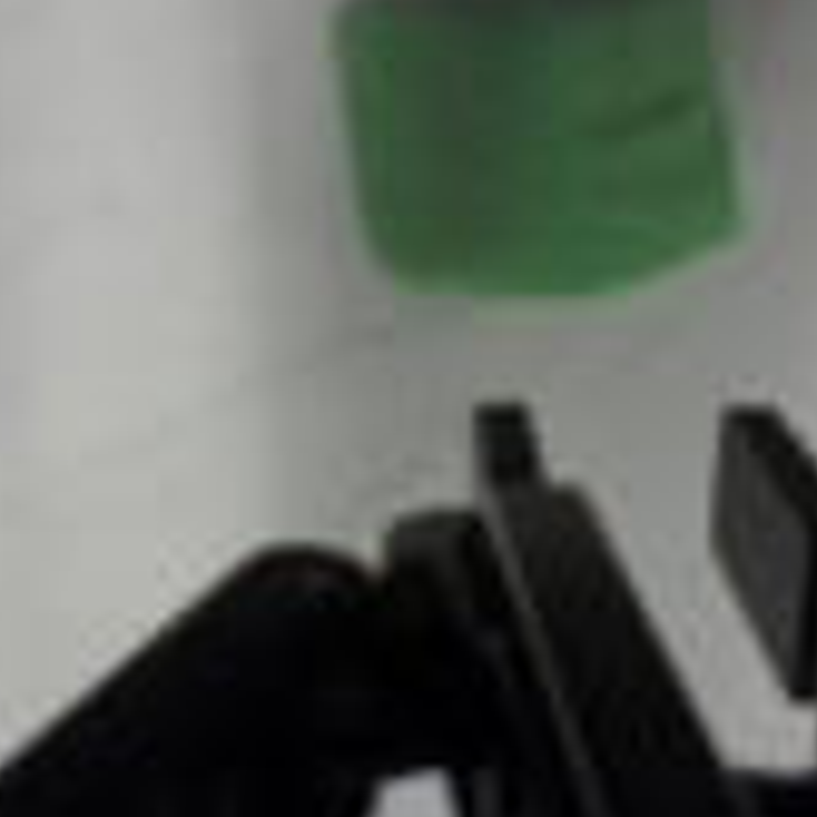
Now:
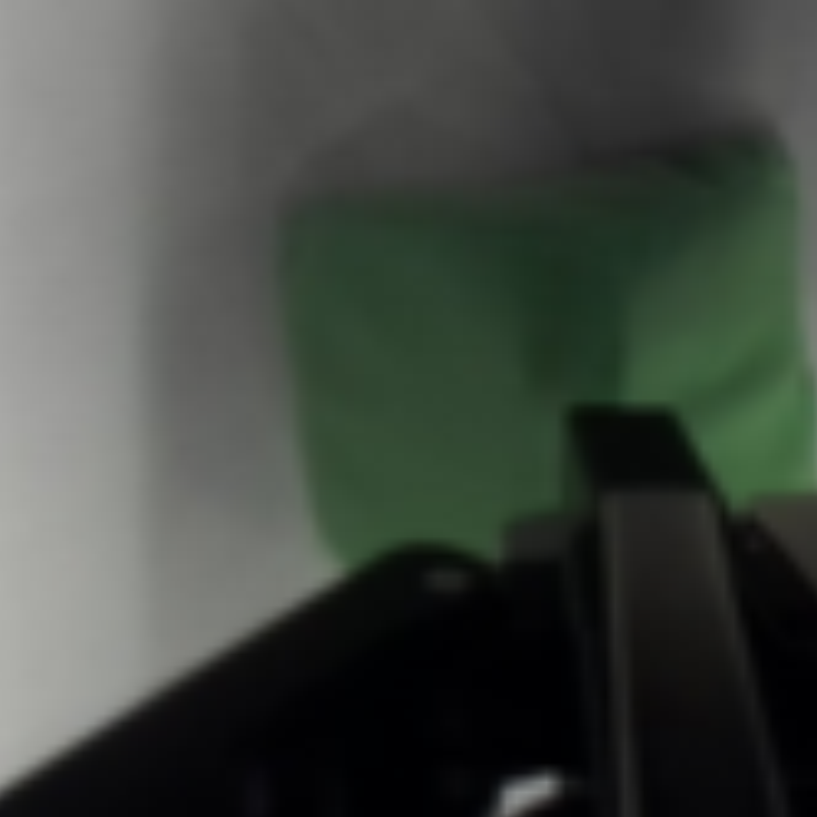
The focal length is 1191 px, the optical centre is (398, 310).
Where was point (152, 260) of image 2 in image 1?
[247, 58]
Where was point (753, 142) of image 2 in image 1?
out of view
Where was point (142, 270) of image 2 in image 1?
[240, 66]
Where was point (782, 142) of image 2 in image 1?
out of view
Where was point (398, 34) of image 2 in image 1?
out of view
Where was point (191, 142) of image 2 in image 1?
out of view
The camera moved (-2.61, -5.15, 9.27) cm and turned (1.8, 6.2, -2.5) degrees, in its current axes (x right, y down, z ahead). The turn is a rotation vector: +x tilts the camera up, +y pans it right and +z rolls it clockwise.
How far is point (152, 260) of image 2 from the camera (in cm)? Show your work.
In image 1: (247, 58)
Lens distortion: small
With the camera's turn undone = (247, 58) rotated by (-1.8, -6.2, 2.5) degrees = (126, 83)
Shift in y = 83 - 260 = -177 px
Pixels from centre = 83 - 310 = -227 px
Depth = (focal length * move down - pixels from centre * move ahead) / shift = (1191 * (-5.15) - (-227) * 9.27) / (-177) = (-6133.65 - (-2104.29)) / (-177) = -4029.36 / (-177) = 22.8 cm
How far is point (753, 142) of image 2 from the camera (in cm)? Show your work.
In image 1: out of view, so can't triangulate
Depth: about 22.9 cm
